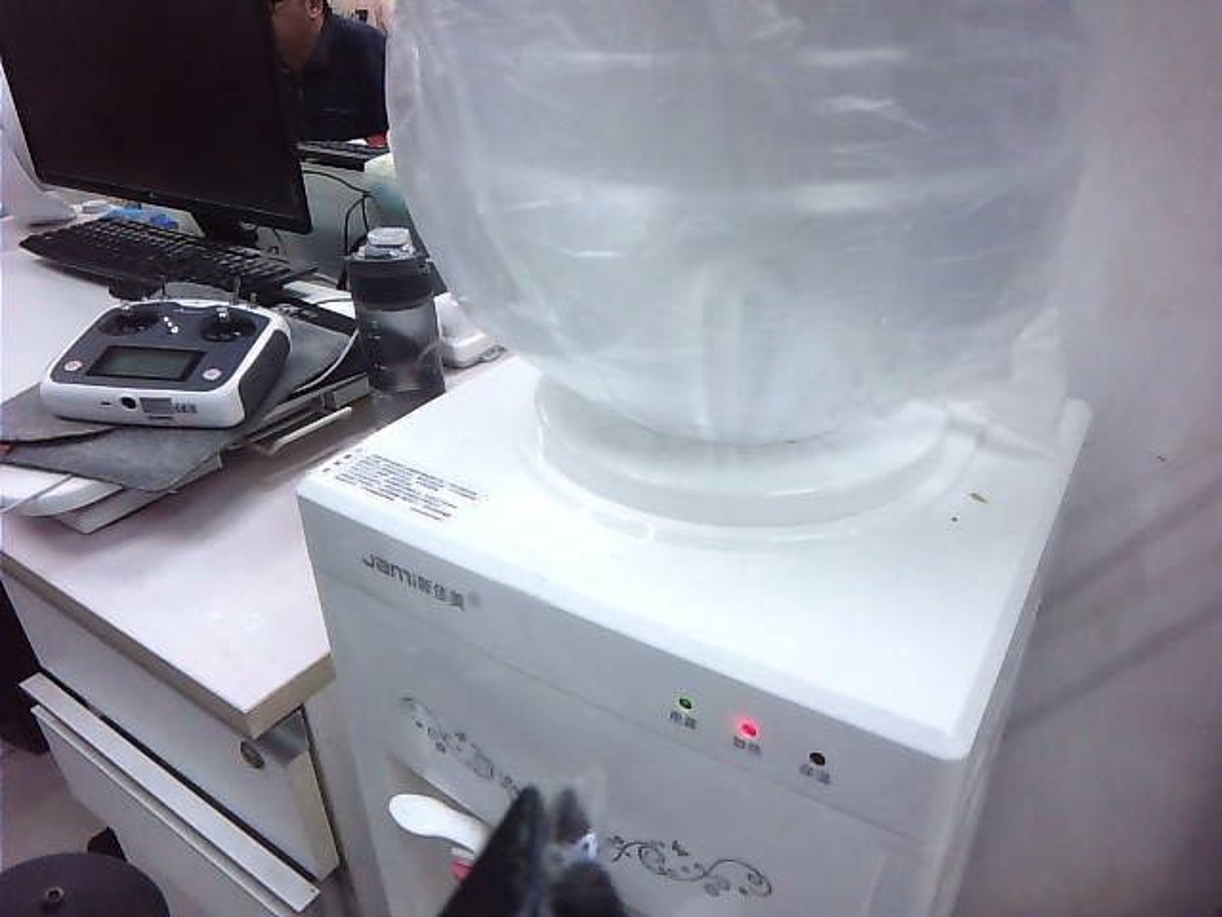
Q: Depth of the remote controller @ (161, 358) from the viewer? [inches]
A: Approx. 29.2 inches.
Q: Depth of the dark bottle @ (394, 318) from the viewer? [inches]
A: Approx. 29.9 inches.
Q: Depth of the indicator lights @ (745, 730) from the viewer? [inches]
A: Approx. 11.6 inches.
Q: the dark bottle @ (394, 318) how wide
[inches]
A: Approx. 2.7 inches.
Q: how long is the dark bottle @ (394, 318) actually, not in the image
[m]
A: Approx. 0.146 meters.
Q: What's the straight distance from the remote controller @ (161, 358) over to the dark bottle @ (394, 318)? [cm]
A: Approx. 19.7 centimeters.
